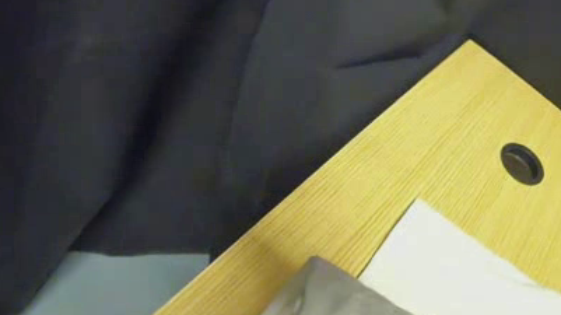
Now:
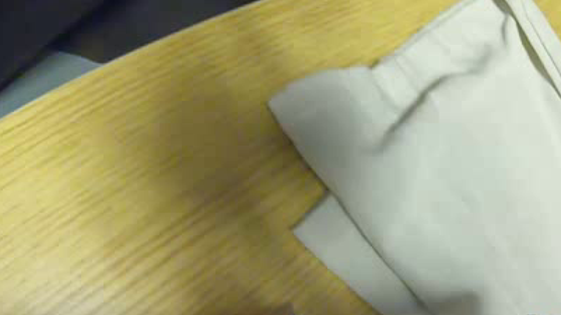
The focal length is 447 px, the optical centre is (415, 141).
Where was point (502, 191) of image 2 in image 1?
out of view
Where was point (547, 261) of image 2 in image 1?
out of view
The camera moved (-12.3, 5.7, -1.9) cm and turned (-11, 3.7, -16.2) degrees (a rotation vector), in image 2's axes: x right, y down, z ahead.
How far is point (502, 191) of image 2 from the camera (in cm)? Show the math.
Same point in image 1: out of view, so can't triangulate
Estimated depth ≈ 22.6 cm
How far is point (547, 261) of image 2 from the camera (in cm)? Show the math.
Same point in image 1: out of view, so can't triangulate
Estimated depth ≈ 23.1 cm
